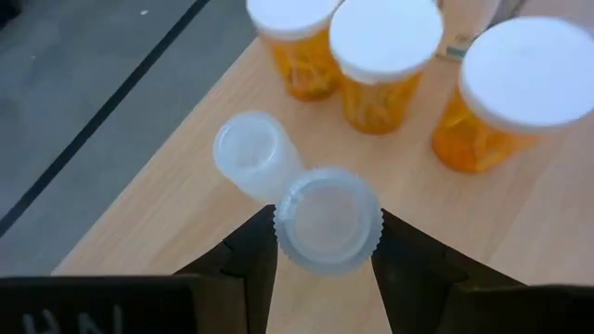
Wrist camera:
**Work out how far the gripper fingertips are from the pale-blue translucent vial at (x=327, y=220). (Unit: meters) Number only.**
0.023

